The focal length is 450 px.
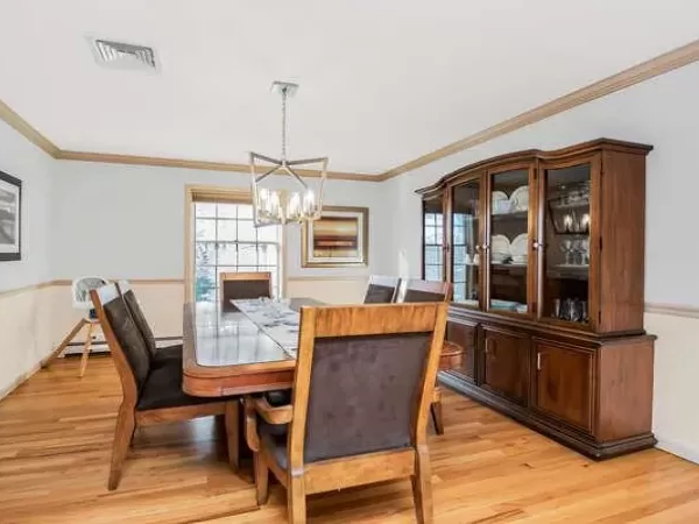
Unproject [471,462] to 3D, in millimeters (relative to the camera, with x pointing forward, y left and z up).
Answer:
(2438, -653, -1085)

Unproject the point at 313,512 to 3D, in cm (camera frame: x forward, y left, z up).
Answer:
(194, 16, -109)

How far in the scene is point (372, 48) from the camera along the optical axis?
7.64 feet

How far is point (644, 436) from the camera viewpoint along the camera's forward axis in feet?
8.59

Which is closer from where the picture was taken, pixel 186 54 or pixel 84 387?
pixel 186 54

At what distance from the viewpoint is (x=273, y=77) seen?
2.68 m

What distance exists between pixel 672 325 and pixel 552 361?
0.65 meters

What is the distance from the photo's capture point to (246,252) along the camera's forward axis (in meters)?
5.39

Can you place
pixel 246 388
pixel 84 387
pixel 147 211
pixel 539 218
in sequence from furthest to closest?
pixel 147 211
pixel 84 387
pixel 539 218
pixel 246 388

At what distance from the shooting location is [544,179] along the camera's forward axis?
287cm

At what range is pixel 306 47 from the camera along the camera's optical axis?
2.31 m

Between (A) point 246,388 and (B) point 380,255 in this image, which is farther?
(B) point 380,255

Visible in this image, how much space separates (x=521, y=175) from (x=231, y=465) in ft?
8.29

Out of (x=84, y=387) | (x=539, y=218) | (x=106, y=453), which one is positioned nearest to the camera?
(x=106, y=453)

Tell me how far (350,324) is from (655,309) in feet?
6.86

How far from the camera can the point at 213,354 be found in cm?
192

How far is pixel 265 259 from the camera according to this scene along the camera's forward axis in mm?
5479

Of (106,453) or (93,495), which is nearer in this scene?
(93,495)

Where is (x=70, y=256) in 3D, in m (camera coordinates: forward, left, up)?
(4.55, 2.93, 0.05)

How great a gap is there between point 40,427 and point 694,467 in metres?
3.80

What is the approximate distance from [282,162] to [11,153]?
2.41m

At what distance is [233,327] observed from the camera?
8.48 feet

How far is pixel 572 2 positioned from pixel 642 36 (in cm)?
58
